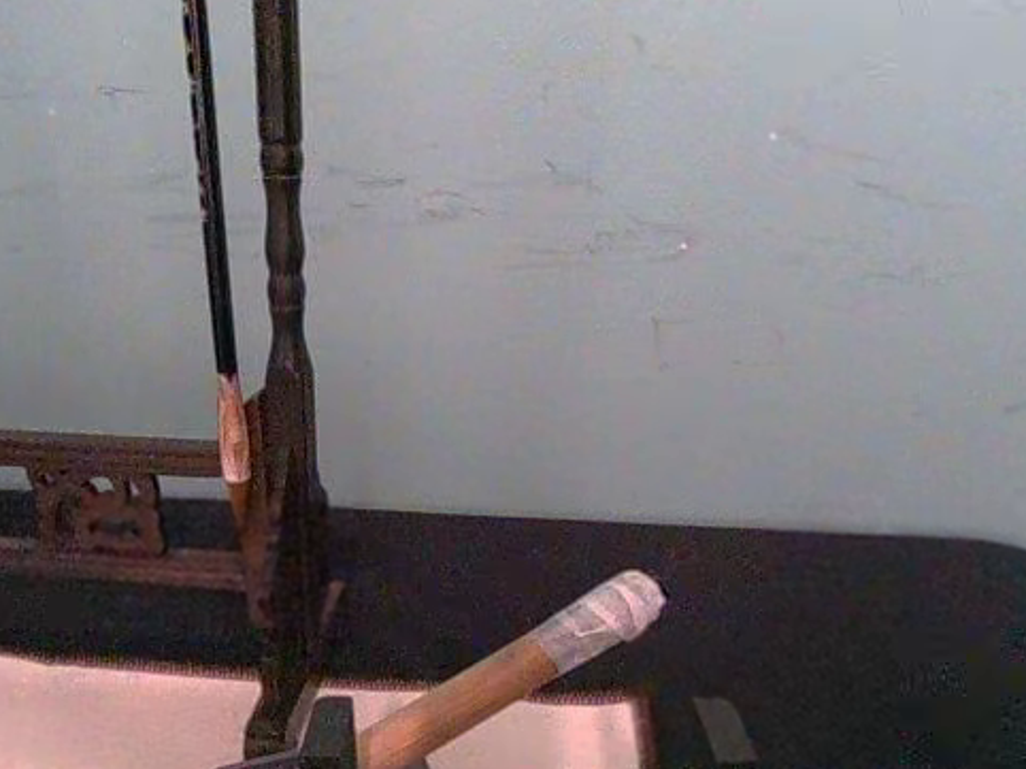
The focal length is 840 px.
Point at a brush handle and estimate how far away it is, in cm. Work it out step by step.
Pixel: (614, 612)
Edges: (490, 656), (516, 700)
Apparent span = √((516 − 490)² + (700 − 656)²) = 51 px
Actual span ≈ 1.3 cm
Depth = focal length × actual span / apparent span = 840 × 1.3 / 51 = 21.4 cm
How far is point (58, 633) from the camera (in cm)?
35.9
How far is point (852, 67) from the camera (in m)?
0.375
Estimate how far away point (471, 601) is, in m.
0.398
